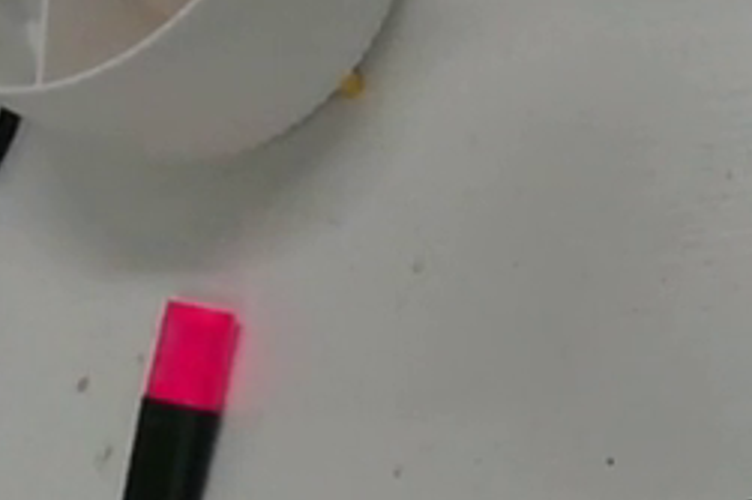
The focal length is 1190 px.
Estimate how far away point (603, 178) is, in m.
0.35
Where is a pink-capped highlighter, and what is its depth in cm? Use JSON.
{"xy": [181, 408], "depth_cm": 37.5}
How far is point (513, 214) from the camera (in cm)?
35.6
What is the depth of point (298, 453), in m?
0.37
